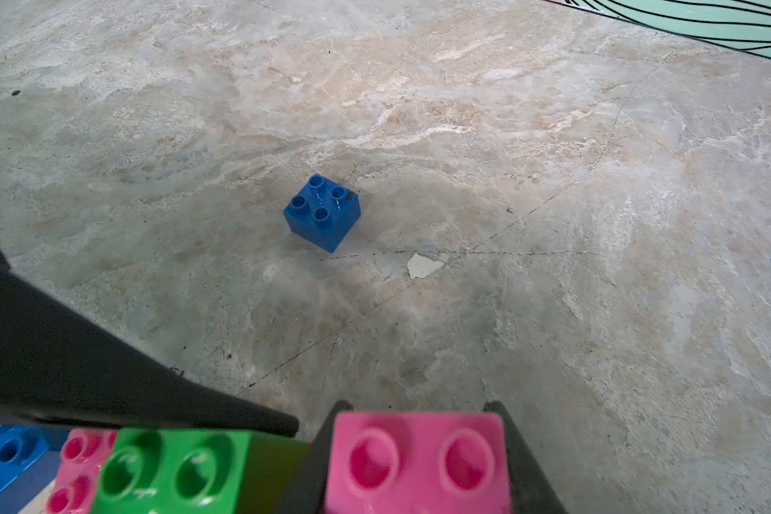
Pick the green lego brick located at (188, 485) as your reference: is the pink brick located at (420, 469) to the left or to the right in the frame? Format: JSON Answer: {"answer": "right"}
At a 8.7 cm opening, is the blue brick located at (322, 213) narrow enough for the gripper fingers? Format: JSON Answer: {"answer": true}
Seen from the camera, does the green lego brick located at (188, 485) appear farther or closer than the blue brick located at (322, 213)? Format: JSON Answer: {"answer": "closer"}
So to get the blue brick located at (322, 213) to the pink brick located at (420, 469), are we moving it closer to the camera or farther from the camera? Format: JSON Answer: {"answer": "closer"}
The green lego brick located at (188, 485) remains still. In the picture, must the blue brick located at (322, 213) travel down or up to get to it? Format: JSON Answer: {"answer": "down"}
